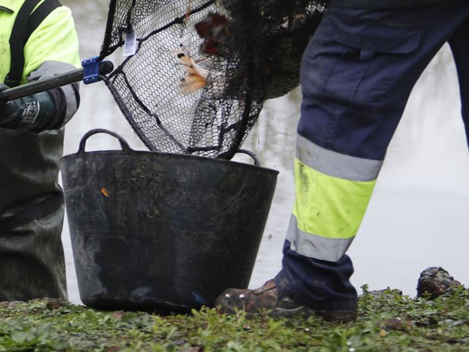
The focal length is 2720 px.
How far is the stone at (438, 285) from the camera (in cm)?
803.9
